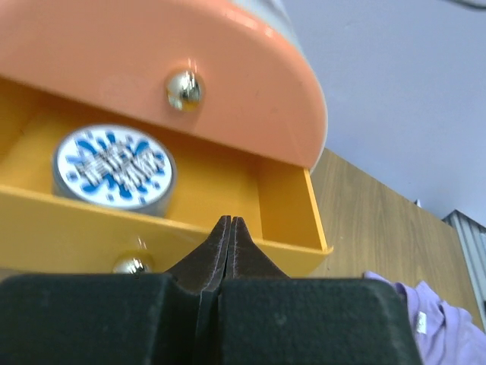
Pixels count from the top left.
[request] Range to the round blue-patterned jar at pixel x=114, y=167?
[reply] Somewhere near 16.0 centimeters.
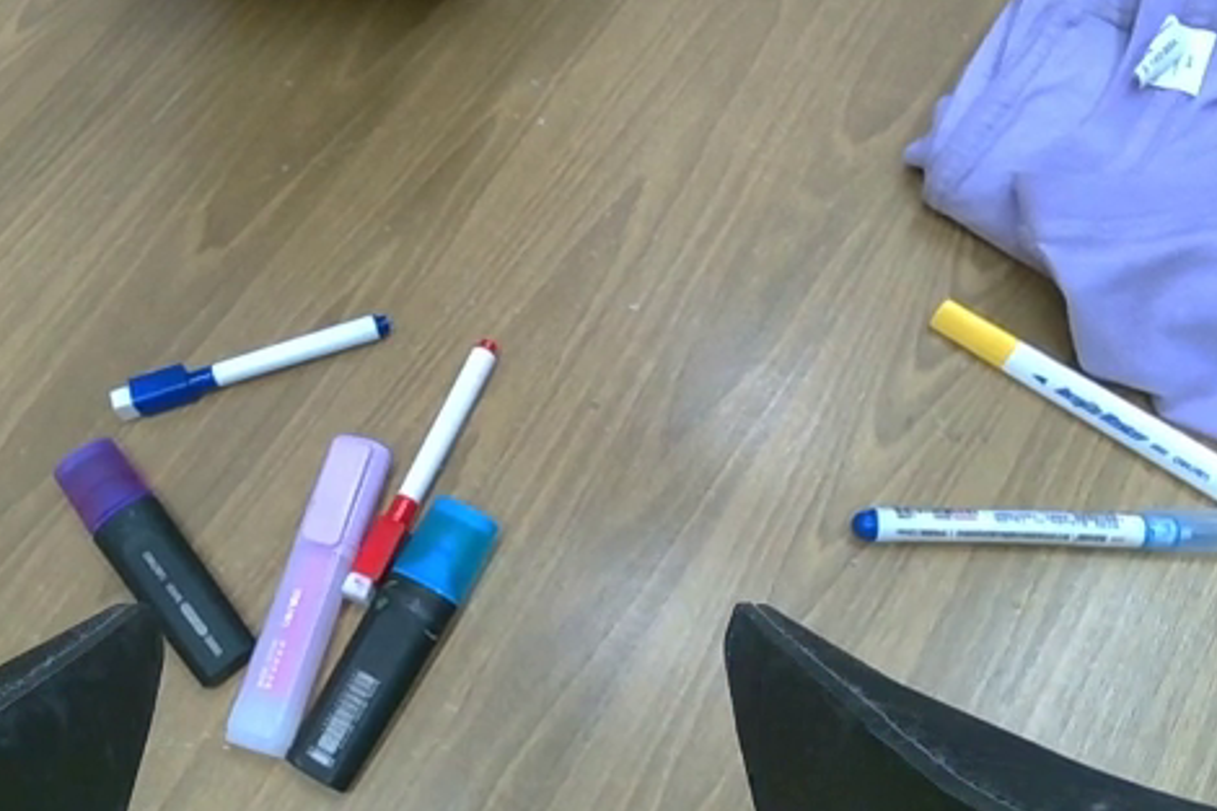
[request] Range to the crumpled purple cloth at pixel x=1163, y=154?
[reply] Somewhere near 36.6 centimeters.
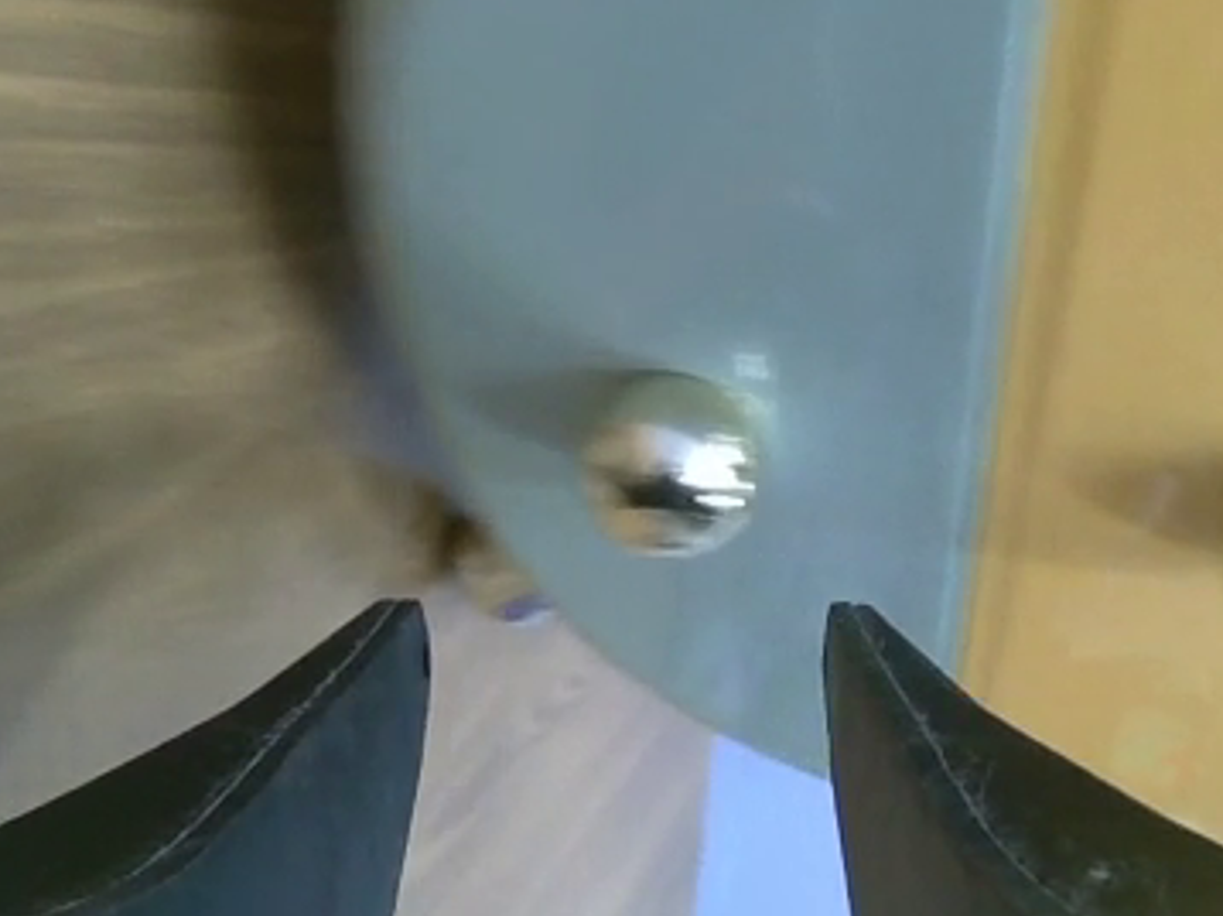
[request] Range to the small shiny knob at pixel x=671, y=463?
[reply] Somewhere near 16.0 centimeters.
